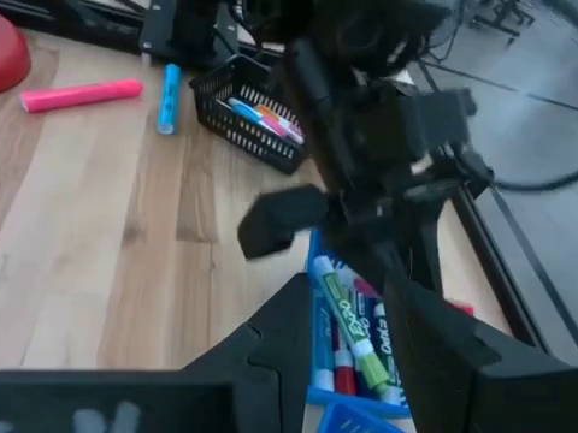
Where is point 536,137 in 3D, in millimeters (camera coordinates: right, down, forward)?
(1971, -628, 2995)

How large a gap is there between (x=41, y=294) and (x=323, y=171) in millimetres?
225

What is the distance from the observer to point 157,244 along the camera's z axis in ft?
1.15

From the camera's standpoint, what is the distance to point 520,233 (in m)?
2.15

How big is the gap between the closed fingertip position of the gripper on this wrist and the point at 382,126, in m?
0.14

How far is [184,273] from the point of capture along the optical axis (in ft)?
1.12

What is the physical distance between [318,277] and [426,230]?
0.12 metres

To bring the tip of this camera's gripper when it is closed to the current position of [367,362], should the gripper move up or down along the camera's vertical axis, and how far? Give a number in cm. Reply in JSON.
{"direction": "down", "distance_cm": 9.4}

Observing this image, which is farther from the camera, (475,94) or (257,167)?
(475,94)

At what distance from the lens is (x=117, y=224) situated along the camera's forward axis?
35.1 centimetres

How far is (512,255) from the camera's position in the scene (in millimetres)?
2002

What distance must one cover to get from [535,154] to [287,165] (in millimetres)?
3025

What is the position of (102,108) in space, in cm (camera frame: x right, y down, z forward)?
(-20.1, -11.7, 43.6)

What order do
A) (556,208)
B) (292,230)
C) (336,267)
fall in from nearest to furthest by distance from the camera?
(292,230) → (336,267) → (556,208)

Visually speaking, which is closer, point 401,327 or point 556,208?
point 401,327

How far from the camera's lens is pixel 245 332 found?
7.1 cm

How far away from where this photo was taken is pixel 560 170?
2781 mm

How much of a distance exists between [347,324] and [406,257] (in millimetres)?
83

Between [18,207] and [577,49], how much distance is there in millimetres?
6394

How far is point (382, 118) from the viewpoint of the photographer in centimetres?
22.3

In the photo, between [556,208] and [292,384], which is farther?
[556,208]

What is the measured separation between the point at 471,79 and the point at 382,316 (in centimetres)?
347.3

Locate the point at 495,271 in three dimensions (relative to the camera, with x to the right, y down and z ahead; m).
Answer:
(0.245, 0.065, 0.449)

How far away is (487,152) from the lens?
2.57 meters

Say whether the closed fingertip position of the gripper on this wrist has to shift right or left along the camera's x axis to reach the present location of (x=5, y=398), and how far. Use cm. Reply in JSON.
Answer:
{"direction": "left", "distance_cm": 4.3}

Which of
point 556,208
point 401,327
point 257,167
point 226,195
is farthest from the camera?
point 556,208

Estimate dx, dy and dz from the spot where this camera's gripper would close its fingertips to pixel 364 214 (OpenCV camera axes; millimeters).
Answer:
(29, -20, 126)
